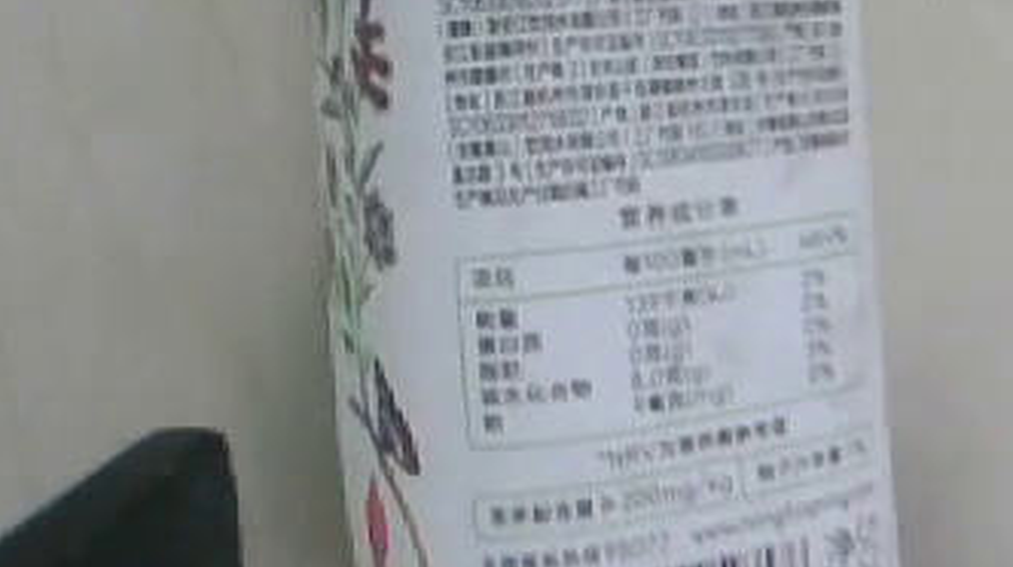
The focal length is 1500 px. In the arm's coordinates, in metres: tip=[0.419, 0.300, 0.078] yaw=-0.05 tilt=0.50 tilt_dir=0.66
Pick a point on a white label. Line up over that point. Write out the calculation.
White label: pixel (620, 248)
Where the gripper would land: (579, 424)
Gap right in the image ≈ 0.004 m
Gap up in the image ≈ 0.017 m
Image right, in the arm's axes = (cos(yaw), sin(yaw)) = (cos(-0.05), sin(-0.05)) = (0.999, -0.050)
Image up, in the arm's axes = (-sin(yaw), cos(yaw)) = (0.050, 0.999)
Move = gap right × image right + gap up × image up = 0.004 × (0.999, -0.050) + 0.017 × (0.050, 0.999) = (0.005, 0.017) m
Target = tip + move = (0.419, 0.300) + (0.005, 0.017) = (0.424, 0.317) m
Distance to move = √(0.005² + 0.017²) = 0.018 m
Lined up to begin with (within 0.02 m)? 0.018 < 0.02, so yes
